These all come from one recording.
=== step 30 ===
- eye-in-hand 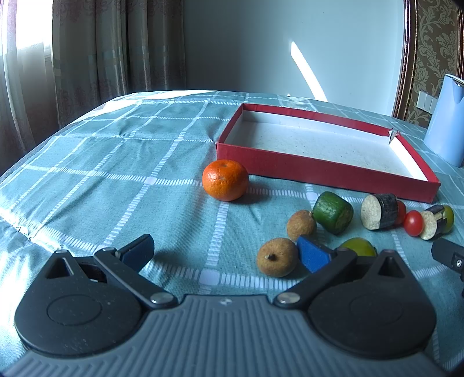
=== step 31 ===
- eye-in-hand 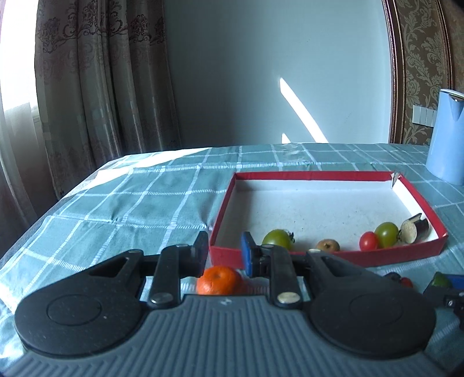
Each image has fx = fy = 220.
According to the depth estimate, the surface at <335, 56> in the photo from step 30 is 851 mm from the camera.
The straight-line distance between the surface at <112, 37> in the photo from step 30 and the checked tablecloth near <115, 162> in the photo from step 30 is 724 mm.
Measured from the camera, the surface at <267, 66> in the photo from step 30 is 1035 mm away.
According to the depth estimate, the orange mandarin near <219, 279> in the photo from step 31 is 181 mm from the camera.
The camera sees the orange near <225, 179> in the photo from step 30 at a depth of 194 mm.
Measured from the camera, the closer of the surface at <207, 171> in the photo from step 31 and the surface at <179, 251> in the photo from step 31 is the surface at <179, 251> in the photo from step 31.
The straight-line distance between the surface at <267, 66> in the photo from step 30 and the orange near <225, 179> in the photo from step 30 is 1073 mm.
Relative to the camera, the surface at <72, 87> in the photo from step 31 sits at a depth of 624 mm.
